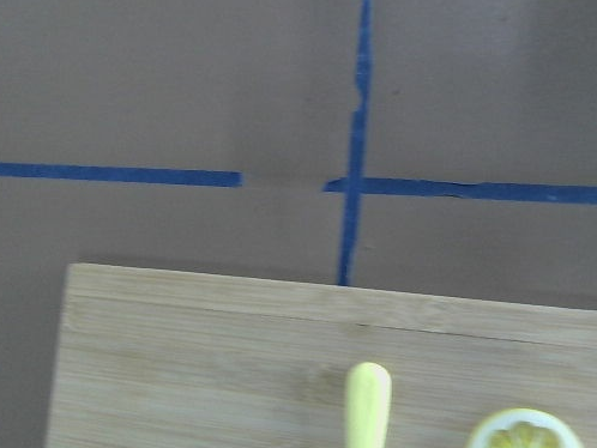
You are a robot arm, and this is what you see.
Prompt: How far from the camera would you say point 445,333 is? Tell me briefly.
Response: The estimated depth of point 445,333 from the camera is 303 millimeters.

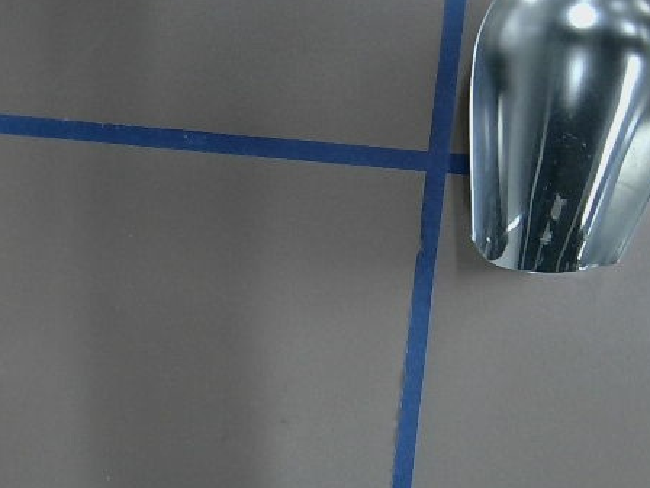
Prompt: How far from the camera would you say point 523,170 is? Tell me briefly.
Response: The estimated depth of point 523,170 from the camera is 322 millimeters.

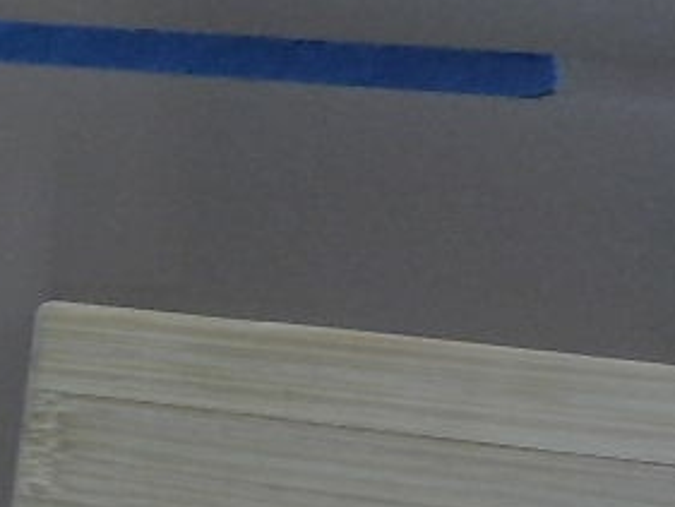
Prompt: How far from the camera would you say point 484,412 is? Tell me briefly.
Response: The estimated depth of point 484,412 from the camera is 223 millimeters.

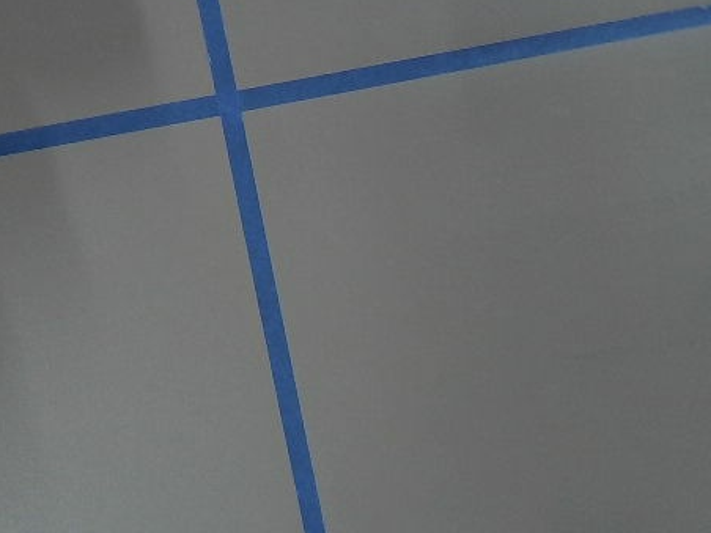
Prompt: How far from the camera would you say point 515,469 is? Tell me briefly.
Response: The estimated depth of point 515,469 from the camera is 369 millimeters.

